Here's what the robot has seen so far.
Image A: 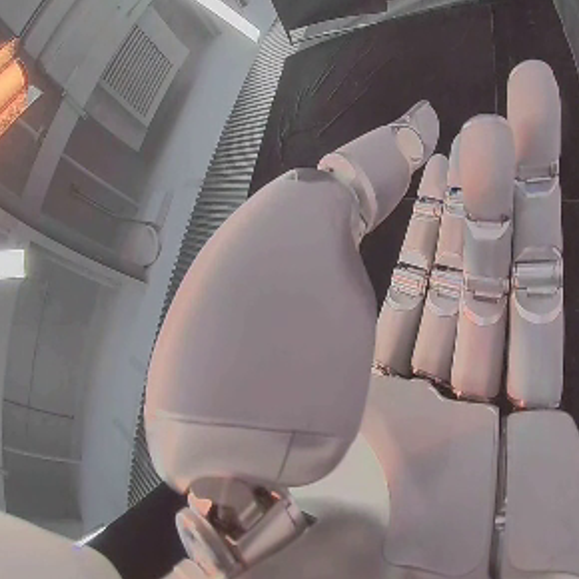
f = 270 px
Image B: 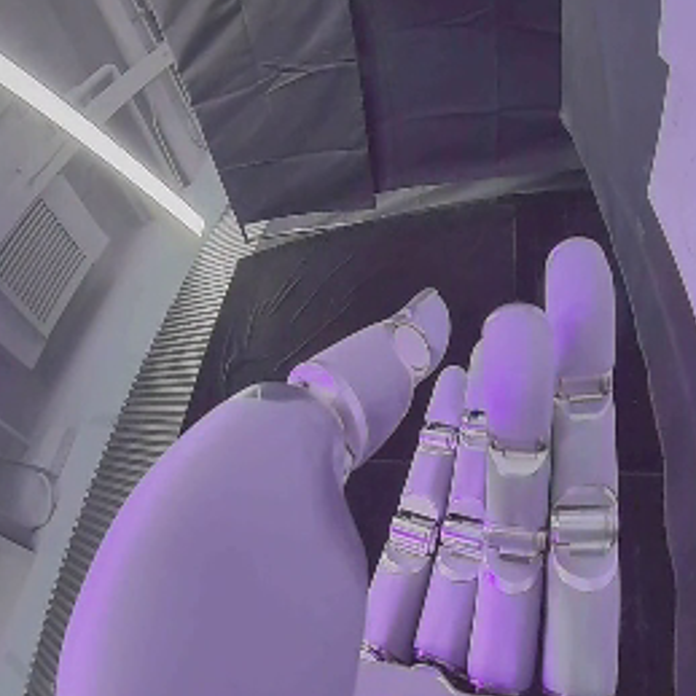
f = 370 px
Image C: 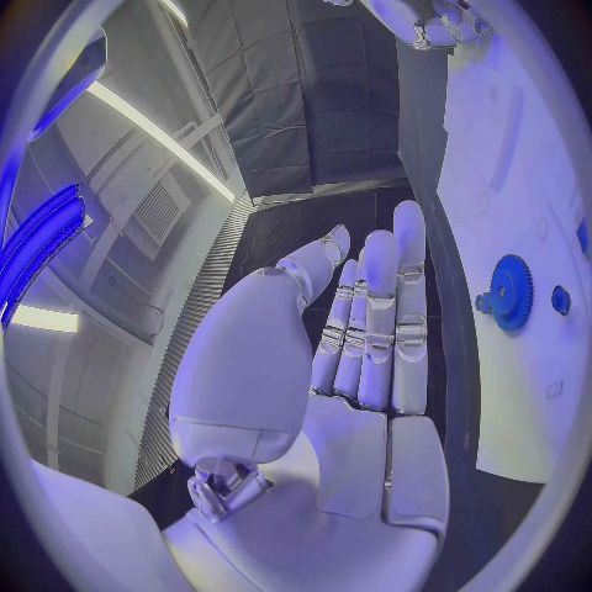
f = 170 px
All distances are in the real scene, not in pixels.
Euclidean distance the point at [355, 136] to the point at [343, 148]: 0.4ft
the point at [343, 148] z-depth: 3.1ft
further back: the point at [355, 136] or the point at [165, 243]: the point at [165, 243]
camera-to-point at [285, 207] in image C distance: 4.2ft
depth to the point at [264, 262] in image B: 4.7ft
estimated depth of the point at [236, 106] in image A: 4.8ft
